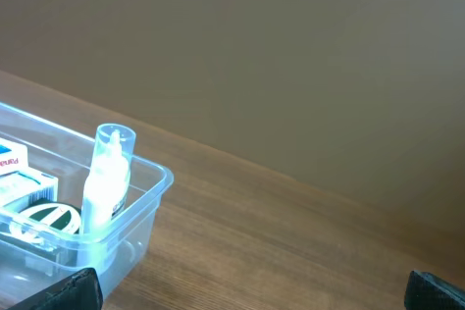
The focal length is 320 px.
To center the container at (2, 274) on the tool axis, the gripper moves 22.5 cm left and 12.5 cm down.
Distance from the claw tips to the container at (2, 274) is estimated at 29.1 cm.
